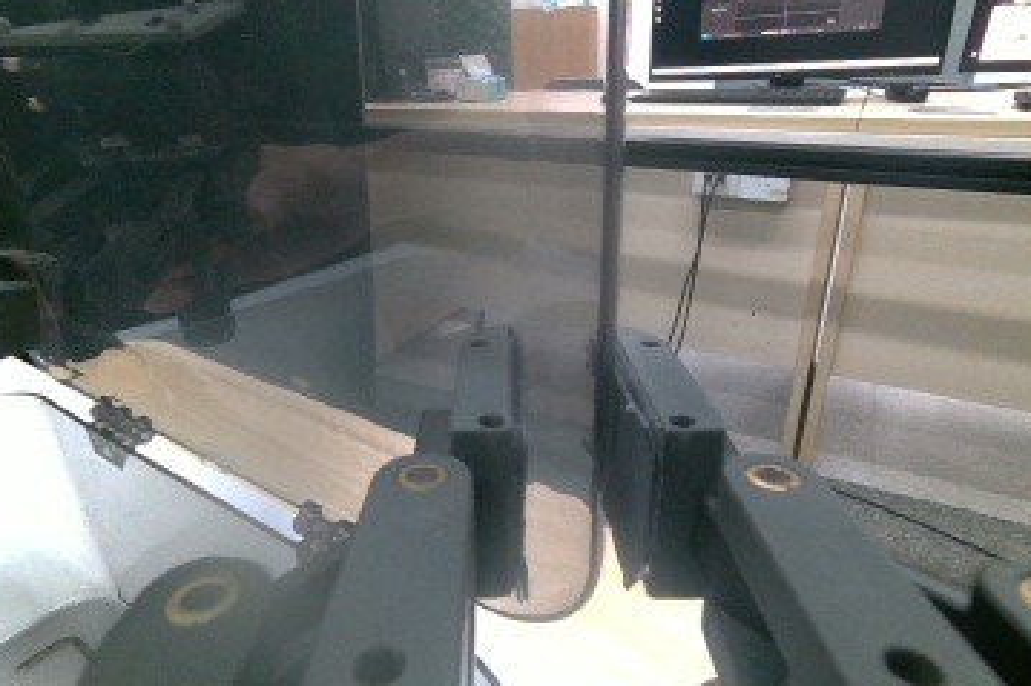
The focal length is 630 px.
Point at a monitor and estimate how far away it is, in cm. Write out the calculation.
Position in the image: (776, 38)
Edge pixels: (653, 40), (946, 40)
Span in pixels = 946 - 653 = 293 px
Real span ≈ 58.6 cm
Depth = focal length · real span / span in pixels = 630 · 58.6 / 293 = 126.0 cm
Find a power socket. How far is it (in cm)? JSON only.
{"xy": [765, 190], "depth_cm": 113.0}
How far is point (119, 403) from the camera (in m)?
0.21
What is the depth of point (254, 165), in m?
0.15
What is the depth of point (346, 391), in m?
0.16
